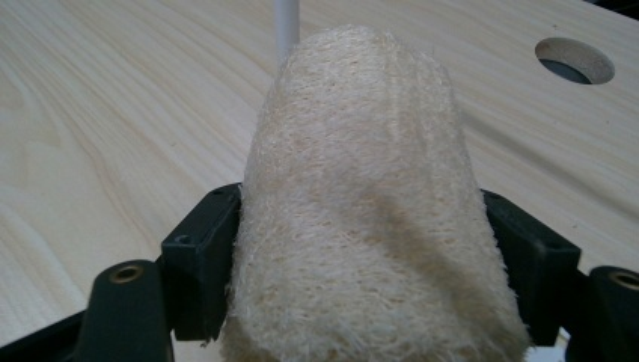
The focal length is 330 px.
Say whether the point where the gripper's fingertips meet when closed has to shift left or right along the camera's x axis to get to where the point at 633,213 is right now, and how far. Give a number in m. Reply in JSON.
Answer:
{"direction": "right", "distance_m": 0.138}

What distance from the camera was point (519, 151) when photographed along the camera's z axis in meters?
0.170

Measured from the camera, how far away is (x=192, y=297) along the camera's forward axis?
0.067 metres

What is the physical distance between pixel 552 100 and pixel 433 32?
86 mm

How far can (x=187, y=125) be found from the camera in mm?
172

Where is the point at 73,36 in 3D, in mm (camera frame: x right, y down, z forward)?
(-159, -94, 210)

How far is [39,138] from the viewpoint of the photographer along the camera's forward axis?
6.49 inches

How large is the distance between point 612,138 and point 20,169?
303mm

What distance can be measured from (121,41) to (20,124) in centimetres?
7.8

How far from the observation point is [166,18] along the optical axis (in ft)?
0.730

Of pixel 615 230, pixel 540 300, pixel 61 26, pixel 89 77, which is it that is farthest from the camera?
pixel 61 26

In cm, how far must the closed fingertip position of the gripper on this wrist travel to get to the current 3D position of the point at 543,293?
6.1

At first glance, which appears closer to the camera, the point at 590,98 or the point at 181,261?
the point at 181,261

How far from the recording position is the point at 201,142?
0.166m

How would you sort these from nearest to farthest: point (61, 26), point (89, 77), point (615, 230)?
1. point (615, 230)
2. point (89, 77)
3. point (61, 26)

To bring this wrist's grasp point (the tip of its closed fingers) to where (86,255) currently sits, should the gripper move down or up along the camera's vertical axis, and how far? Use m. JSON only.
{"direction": "down", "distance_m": 0.022}

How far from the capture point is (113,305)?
0.055 m

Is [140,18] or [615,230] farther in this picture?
[140,18]

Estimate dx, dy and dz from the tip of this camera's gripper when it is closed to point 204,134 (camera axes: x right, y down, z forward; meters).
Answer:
(-0.068, -0.032, 0.056)

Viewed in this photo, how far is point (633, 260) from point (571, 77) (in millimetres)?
141

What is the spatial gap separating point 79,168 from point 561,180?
23.5cm

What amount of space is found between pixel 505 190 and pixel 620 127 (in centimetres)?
8.9

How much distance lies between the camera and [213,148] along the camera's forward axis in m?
0.164

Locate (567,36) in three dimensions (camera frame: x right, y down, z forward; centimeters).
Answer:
(17.3, -10.1, 22.6)

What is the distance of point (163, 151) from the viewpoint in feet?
0.533

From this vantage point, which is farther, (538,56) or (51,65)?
(538,56)

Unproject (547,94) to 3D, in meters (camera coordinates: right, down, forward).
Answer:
(0.137, -0.052, 0.193)
